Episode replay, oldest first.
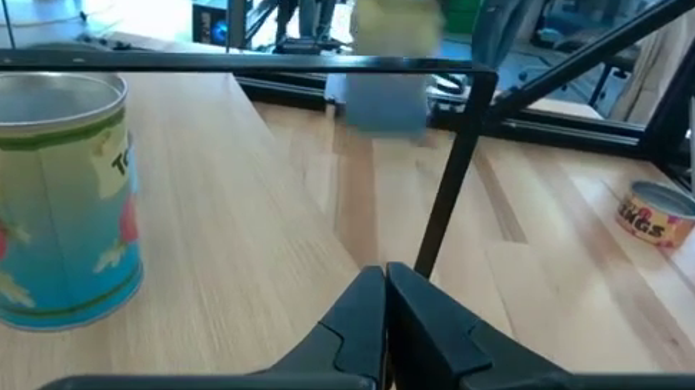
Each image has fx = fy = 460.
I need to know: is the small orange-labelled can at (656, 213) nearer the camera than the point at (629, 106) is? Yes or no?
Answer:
Yes.
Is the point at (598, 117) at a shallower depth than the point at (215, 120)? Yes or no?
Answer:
No.
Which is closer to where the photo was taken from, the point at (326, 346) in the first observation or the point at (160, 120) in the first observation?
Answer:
The point at (326, 346) in the first observation.
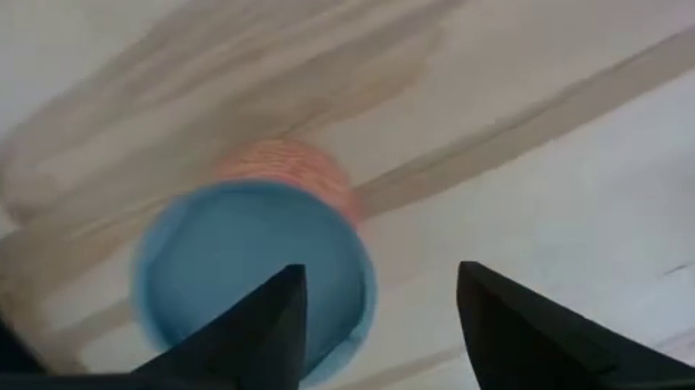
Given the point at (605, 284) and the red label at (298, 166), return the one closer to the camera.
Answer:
The red label at (298, 166).
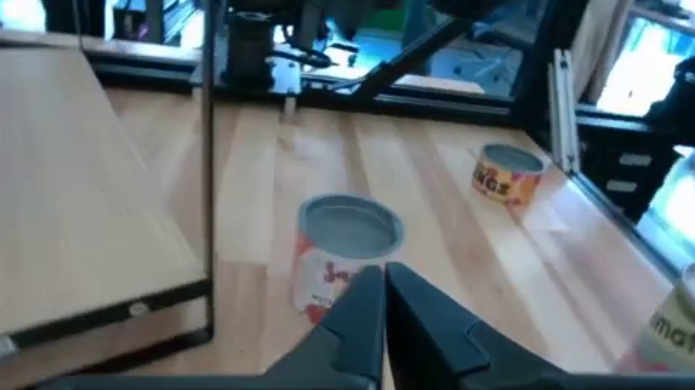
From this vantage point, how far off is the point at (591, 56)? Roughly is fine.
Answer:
Around 174 cm.
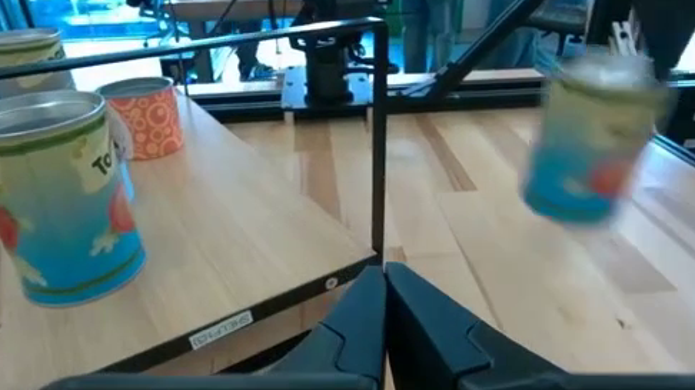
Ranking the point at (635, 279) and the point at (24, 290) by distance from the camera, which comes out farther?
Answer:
The point at (635, 279).
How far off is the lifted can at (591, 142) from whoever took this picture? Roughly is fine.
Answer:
Around 27 cm.
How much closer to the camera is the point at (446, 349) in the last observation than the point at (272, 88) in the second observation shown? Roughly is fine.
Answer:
10 cm.
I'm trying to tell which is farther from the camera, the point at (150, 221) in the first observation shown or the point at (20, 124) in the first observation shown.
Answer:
The point at (150, 221) in the first observation shown.
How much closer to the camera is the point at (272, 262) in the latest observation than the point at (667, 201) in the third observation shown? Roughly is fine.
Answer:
199 cm.
